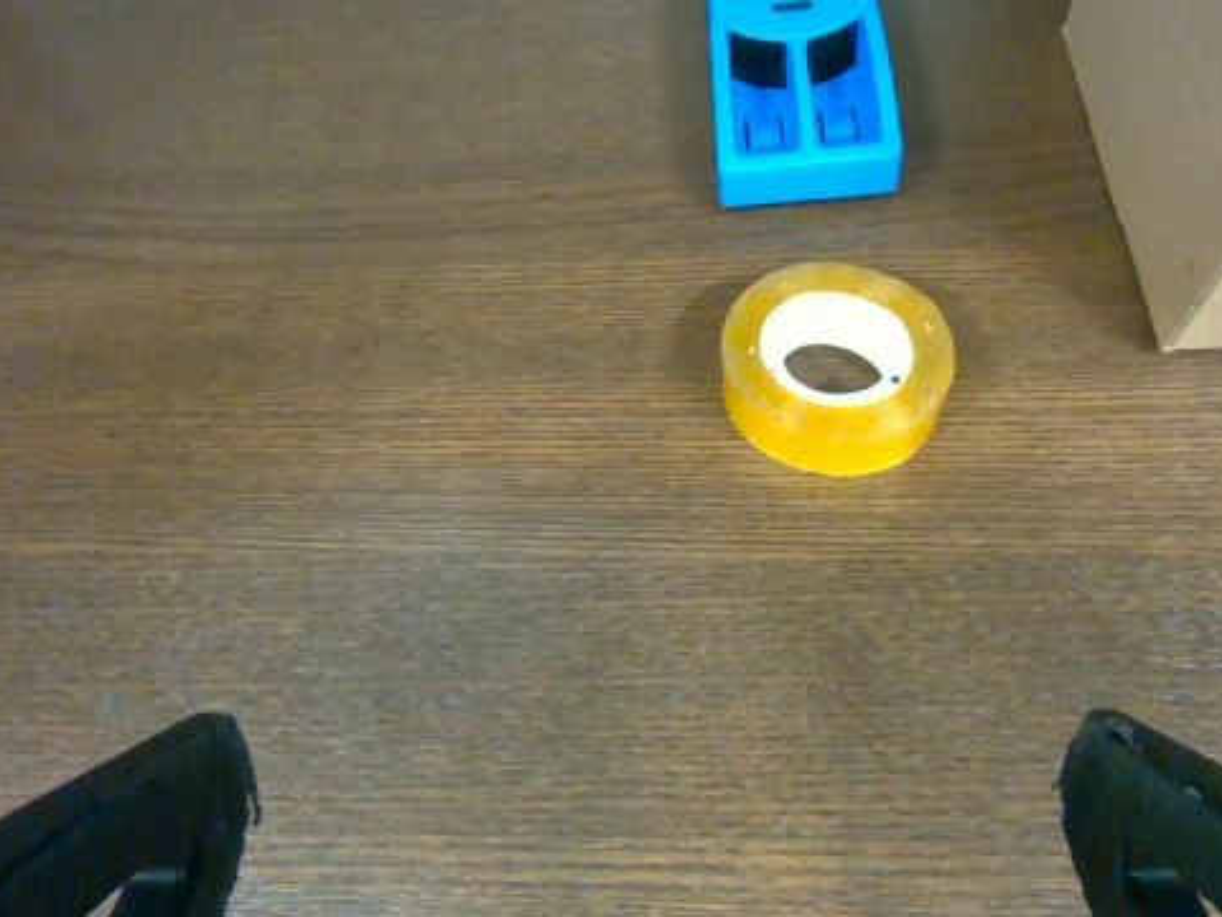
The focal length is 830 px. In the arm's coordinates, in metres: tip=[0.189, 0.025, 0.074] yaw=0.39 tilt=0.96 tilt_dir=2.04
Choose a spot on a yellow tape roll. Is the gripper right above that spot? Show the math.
Yellow tape roll: pixel (843, 306)
Going straight down, the gripper lands at: (709, 825)
Offset right in the image ≈ 0.036 m
Offset up in the image ≈ 0.120 m
Image right, in the arm's axes = (cos(yaw), sin(yaw)) = (cos(0.39), sin(0.39)) = (0.925, 0.380)
Image up, in the arm's axes = (-sin(yaw), cos(yaw)) = (-0.380, 0.925)
Move = offset right × image right + offset up × image up = 0.036 × (0.925, 0.380) + 0.120 × (-0.380, 0.925) = (-0.012, 0.125) m
Target = tip + move = (0.189, 0.025) + (-0.012, 0.125) = (0.177, 0.150) m
Length of the move = √((-0.012)² + 0.125²) = 0.126 m
Lined up (within 0.02 m)? 0.126 ≥ 0.02, so no
